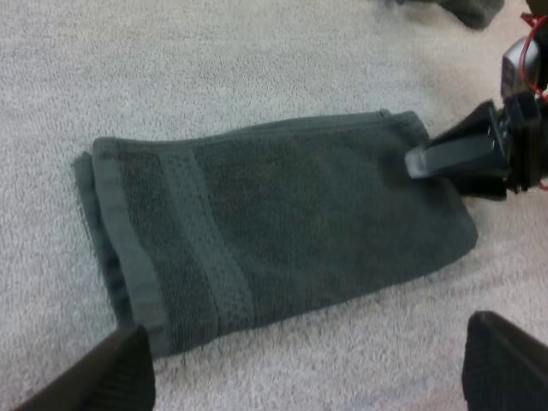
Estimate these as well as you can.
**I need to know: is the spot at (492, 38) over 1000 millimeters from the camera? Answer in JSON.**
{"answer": false}

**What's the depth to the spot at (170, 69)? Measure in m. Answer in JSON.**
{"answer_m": 0.380}

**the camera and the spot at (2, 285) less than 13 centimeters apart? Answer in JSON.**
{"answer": false}

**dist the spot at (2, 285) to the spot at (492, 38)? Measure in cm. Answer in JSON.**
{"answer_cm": 53.9}

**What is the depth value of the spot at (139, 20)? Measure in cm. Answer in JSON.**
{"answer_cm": 38.6}

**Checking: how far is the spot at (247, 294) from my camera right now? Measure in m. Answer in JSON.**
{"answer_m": 0.334}

